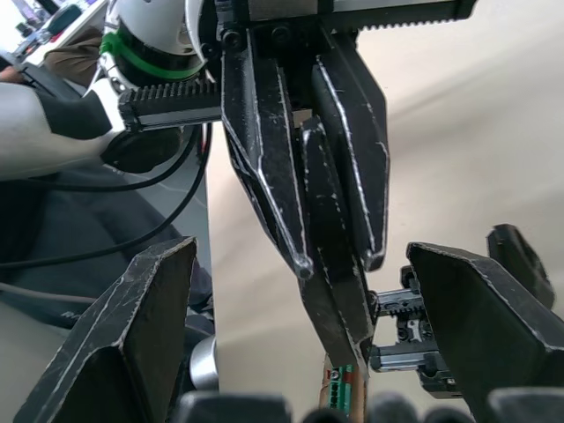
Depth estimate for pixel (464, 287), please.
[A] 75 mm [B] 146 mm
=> A
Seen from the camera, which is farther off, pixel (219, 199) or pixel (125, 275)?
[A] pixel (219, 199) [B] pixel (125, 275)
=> A
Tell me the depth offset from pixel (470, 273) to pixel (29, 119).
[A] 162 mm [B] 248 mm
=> A
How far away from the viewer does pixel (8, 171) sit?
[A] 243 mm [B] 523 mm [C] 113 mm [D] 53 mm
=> A
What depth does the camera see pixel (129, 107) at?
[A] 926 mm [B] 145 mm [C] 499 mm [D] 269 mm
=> B
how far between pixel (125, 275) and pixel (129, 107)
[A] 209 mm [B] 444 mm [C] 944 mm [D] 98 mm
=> D
